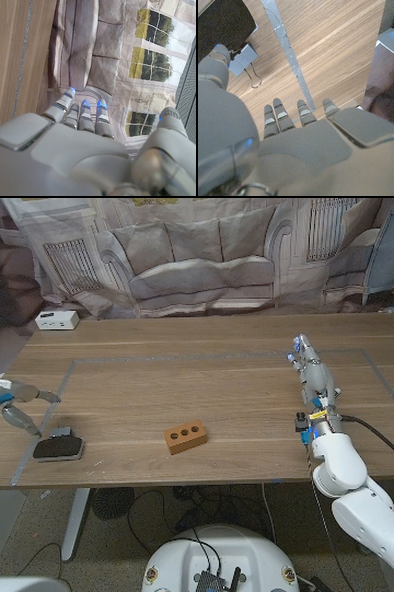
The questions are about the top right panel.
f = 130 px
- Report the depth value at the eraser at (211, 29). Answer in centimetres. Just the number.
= 14.9
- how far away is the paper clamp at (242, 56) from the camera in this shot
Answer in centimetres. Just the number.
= 19.1
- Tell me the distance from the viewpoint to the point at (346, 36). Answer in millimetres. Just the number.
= 307
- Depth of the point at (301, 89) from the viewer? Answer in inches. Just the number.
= 14.4
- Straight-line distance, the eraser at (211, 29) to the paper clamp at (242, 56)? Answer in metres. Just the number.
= 0.052
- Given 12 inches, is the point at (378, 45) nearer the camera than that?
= No
